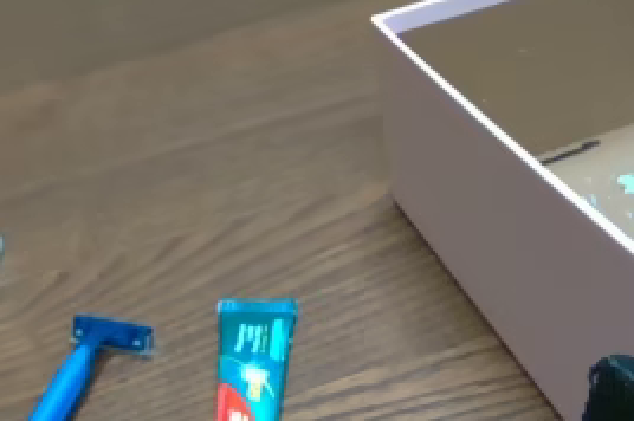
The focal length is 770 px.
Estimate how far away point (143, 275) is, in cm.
38.8
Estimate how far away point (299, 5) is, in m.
0.625
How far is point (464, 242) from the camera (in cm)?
31.2
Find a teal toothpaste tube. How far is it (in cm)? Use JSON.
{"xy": [256, 322], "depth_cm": 33.2}
